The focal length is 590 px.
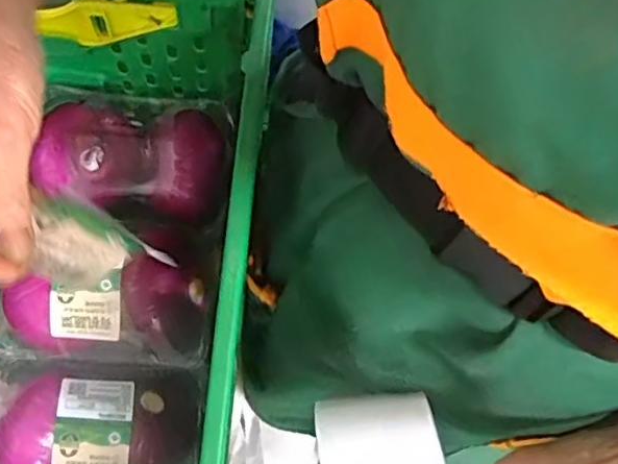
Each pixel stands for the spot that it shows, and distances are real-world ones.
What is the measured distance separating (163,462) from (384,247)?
9.93 inches

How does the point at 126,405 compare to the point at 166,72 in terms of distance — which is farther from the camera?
the point at 166,72

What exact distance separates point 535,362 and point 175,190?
291 mm

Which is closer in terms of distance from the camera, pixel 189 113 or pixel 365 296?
pixel 365 296

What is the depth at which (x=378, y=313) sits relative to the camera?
13.35 inches

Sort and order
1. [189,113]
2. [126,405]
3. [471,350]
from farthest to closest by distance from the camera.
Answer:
[189,113] > [126,405] > [471,350]

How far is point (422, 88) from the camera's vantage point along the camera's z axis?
0.195 metres

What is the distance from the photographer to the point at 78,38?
0.427 meters

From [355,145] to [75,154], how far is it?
0.258m

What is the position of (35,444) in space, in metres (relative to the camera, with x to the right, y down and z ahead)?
(-0.196, 0.153, 0.395)

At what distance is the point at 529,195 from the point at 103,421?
1.128ft

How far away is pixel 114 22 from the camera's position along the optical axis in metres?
0.416

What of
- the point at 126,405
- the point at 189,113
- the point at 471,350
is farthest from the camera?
the point at 189,113

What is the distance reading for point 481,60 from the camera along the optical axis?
0.568ft

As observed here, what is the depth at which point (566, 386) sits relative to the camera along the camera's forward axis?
305 mm

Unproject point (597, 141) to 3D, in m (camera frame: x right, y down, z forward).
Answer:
(0.072, -0.022, 0.166)

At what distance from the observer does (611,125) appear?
6.37 inches

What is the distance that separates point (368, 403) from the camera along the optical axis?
33.5cm

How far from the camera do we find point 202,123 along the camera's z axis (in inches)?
19.10

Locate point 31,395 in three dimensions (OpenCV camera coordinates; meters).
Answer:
(-0.207, 0.123, 0.413)

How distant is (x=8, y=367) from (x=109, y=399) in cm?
9.9

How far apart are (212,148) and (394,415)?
261 millimetres
